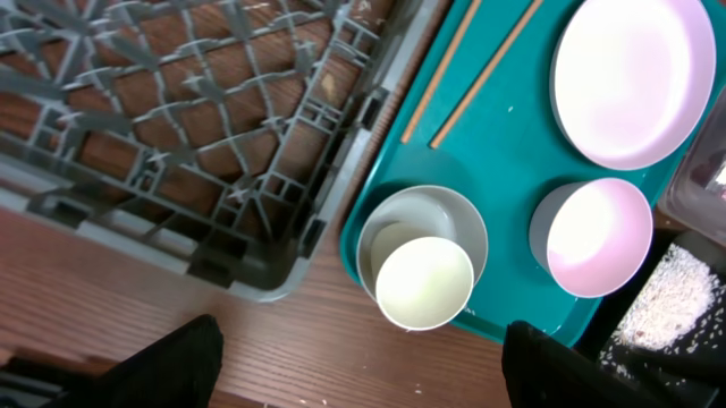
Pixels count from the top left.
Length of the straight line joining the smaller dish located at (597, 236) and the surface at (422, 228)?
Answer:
19.6 centimeters
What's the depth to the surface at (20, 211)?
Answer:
21.0 centimeters
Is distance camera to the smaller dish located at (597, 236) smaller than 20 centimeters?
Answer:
No
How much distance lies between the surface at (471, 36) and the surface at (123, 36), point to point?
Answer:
29.2 centimeters
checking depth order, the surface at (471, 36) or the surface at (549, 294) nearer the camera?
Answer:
The surface at (471, 36)
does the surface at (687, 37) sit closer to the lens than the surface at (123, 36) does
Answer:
No
